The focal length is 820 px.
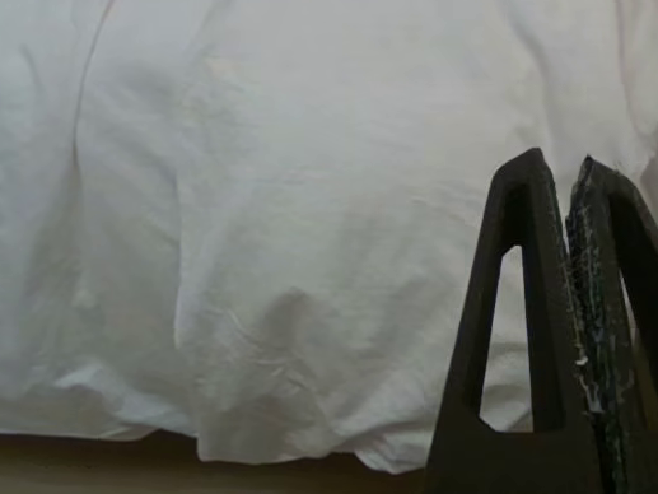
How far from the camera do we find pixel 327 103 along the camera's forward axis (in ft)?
2.151

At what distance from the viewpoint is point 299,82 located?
0.666 meters

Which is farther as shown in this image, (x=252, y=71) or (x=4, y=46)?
(x=4, y=46)

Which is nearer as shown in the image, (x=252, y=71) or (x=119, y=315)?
(x=252, y=71)

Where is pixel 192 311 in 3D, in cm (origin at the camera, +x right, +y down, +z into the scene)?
(-10.4, 5.0, 69.8)

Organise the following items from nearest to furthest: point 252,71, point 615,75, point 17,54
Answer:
1. point 615,75
2. point 252,71
3. point 17,54

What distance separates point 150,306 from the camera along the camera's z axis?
32.08 inches

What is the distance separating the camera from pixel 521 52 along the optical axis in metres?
0.638

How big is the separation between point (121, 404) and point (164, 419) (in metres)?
0.044

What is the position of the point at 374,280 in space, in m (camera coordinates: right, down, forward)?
(0.037, 0.026, 0.651)

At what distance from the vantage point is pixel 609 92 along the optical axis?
610 millimetres

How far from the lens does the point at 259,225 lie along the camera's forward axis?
66.3 centimetres

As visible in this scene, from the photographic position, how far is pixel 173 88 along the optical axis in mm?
744

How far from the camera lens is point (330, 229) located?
0.648 meters

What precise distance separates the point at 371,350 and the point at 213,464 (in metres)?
0.504

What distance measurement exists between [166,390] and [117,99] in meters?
0.290

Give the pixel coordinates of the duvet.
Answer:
(302, 75)

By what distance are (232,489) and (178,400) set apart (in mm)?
241
